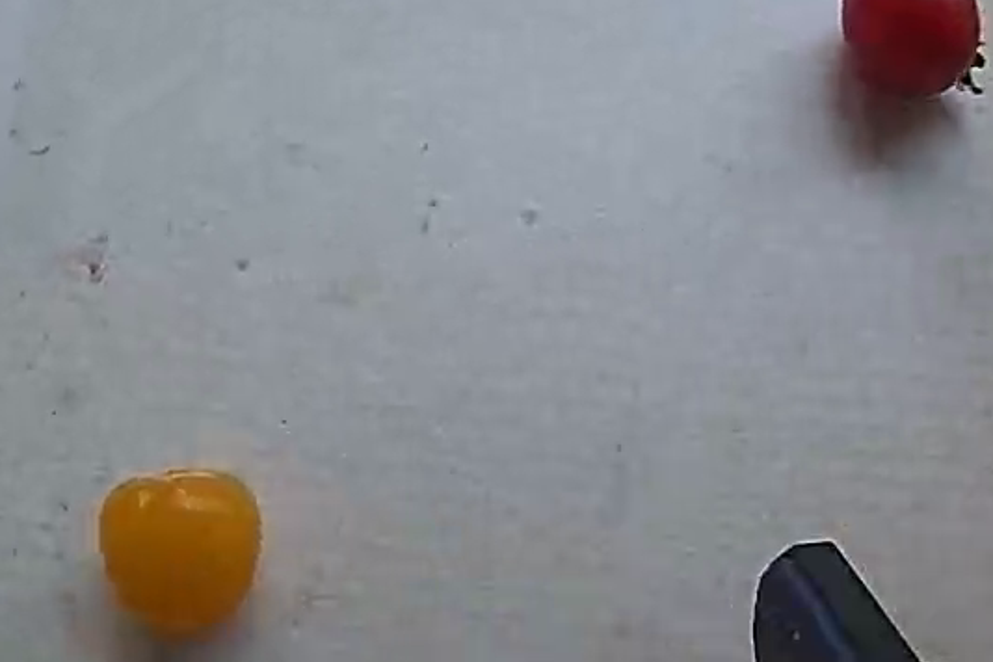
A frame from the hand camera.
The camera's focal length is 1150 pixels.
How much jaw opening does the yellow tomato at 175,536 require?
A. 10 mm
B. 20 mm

B.

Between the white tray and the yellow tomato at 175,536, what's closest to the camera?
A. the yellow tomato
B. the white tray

A.

